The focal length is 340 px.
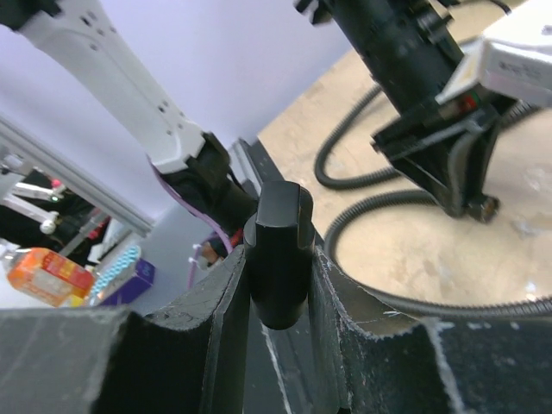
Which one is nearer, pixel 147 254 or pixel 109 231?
pixel 147 254

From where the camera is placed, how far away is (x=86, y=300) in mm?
656

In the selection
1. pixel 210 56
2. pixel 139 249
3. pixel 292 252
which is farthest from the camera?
pixel 139 249

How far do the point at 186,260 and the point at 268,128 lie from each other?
0.321 m

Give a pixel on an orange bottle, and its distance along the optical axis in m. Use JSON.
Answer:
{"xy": [47, 270], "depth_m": 0.709}

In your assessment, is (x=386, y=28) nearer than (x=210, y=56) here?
Yes

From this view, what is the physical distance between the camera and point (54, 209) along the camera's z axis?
1364 millimetres

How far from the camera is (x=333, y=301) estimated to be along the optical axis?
0.085 metres

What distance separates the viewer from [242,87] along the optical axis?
70.9 cm

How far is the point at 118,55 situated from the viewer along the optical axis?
34.1cm

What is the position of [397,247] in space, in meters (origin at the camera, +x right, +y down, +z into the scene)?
(0.110, 0.034, 0.327)

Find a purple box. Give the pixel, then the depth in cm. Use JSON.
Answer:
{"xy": [138, 278], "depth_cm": 58.0}

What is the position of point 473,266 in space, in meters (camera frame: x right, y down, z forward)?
(0.153, 0.044, 0.268)

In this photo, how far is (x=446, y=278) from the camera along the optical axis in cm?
27.7

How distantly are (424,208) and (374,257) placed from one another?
69 mm

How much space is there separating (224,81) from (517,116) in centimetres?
53.9

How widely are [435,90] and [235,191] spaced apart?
318 millimetres

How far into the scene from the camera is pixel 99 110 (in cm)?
65.3

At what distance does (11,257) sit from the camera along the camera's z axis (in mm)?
724
